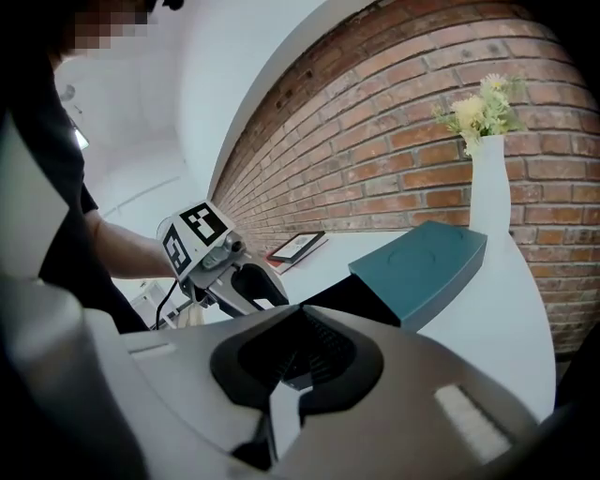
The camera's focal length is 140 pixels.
> Any idea how far the surface at x=244, y=122 is from the surface at x=391, y=162?
a: 1105 mm
b: 299 mm
c: 715 mm
d: 462 mm
c
> In three-dimensional space, how far apart are the surface at x=303, y=215 and the surface at x=277, y=172?
a: 269 mm
b: 172 mm
a
> Need the farther of the surface at x=391, y=162 and the surface at x=244, y=122 from the camera.
a: the surface at x=391, y=162
b: the surface at x=244, y=122
b
> I want to know how far the surface at x=303, y=215 is from the camera.
a: 174 mm
b: 356 mm
c: 731 mm
d: 1499 mm
c
> Which one's further back, the surface at x=369, y=288 or the surface at x=277, y=172?
a: the surface at x=369, y=288
b: the surface at x=277, y=172
b
> Find the depth of the surface at x=248, y=175.
a: 929 mm
b: 2652 mm
c: 1569 mm
d: 550 mm
a
